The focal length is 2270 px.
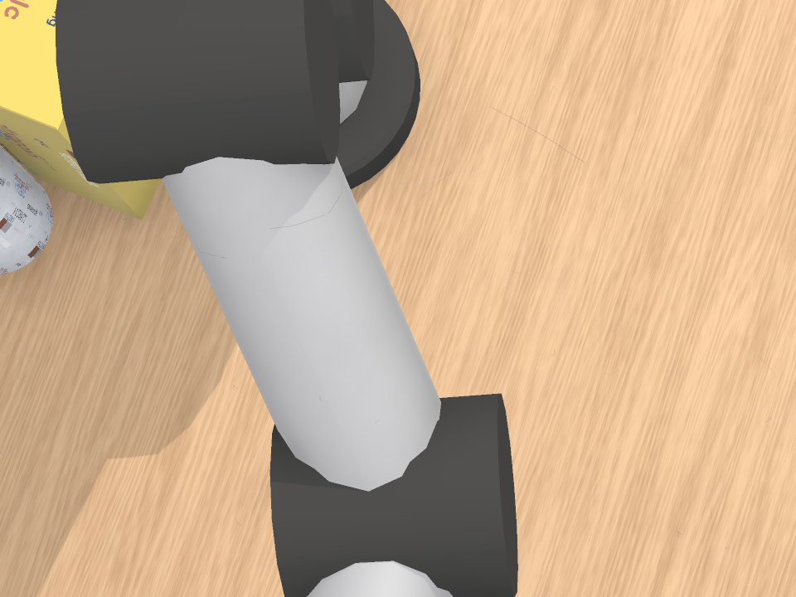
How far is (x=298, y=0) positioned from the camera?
38.84 inches

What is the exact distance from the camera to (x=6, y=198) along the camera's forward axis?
1.286 meters

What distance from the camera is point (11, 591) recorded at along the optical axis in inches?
52.44

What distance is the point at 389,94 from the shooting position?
1.332 m

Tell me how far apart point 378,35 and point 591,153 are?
0.474 feet

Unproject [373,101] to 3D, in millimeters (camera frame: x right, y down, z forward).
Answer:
(-14, -116, 1333)

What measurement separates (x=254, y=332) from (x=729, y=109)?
15.88 inches

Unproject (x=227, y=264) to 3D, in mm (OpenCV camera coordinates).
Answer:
(-78, -16, 1045)

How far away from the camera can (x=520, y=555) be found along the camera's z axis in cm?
129.9

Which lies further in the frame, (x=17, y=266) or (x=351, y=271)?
(x=17, y=266)

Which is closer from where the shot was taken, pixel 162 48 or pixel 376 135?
pixel 162 48

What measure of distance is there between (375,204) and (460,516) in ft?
1.048

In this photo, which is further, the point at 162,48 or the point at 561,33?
the point at 561,33

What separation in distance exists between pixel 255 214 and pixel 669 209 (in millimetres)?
377

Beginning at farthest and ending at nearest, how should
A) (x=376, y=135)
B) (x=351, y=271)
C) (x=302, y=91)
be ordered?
1. (x=376, y=135)
2. (x=351, y=271)
3. (x=302, y=91)

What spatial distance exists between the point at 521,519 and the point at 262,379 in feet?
0.903

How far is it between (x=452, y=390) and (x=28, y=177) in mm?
279

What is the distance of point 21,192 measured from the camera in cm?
131.1

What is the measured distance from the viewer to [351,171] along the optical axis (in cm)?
132.8

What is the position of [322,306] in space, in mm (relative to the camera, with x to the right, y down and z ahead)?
(-35, 4, 1050)

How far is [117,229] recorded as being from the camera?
4.503 feet

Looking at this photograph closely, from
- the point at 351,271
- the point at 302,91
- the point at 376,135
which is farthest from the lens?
the point at 376,135

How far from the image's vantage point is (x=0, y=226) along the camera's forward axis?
4.262 ft
